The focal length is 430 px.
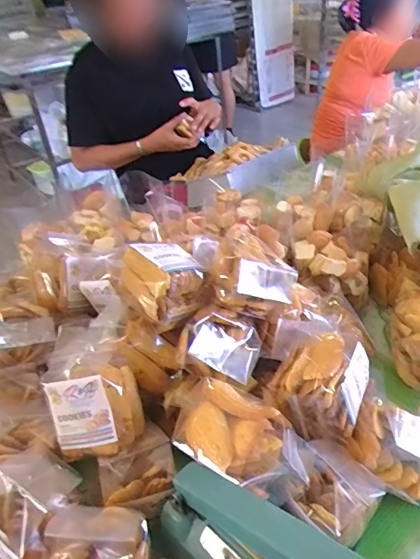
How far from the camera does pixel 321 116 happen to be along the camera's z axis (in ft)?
5.68

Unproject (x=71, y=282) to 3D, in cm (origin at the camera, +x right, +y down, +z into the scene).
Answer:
(-19.6, 0.5, 61.1)

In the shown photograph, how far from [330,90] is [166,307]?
149.7cm

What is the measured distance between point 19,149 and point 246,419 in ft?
8.77

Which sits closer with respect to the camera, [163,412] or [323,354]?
[323,354]

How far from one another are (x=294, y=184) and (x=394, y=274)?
0.55m

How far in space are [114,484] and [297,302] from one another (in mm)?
297

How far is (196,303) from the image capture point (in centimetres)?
53.4

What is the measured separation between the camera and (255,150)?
118.0 centimetres

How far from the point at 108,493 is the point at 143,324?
193 mm

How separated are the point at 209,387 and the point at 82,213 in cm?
47.3

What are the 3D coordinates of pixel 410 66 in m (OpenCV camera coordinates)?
(0.681, -0.722, 1.469)

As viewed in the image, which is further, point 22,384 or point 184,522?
point 22,384

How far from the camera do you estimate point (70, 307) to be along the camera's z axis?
62.1 cm

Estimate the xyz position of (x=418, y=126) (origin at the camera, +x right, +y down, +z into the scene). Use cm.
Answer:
(49.1, -36.1, 101.9)

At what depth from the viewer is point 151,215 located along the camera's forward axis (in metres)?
0.78

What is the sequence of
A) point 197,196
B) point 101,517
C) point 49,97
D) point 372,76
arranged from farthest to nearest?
point 49,97, point 372,76, point 197,196, point 101,517

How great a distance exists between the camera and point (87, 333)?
520 millimetres

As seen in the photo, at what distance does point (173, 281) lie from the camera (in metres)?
0.49

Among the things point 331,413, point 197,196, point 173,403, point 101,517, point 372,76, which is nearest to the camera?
point 101,517

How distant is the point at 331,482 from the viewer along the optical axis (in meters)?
0.42

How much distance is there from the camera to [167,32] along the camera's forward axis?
1.21 metres
